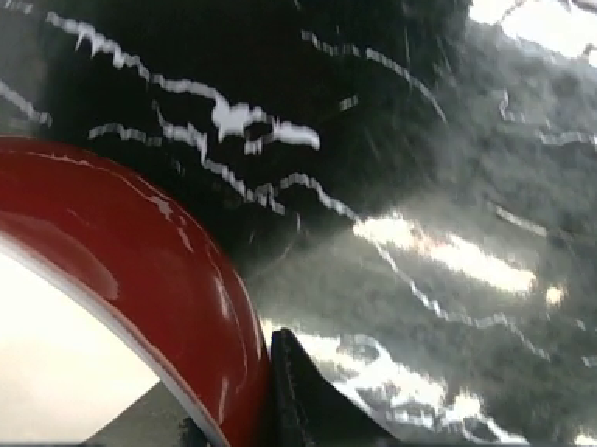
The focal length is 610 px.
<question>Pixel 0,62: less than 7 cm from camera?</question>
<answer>no</answer>
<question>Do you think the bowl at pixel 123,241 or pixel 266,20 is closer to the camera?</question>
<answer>bowl at pixel 123,241</answer>
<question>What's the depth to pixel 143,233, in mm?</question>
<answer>97</answer>
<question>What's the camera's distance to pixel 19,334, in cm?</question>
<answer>14.6</answer>
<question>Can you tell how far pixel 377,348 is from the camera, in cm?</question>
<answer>18.0</answer>
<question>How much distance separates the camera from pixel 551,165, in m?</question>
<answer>0.145</answer>
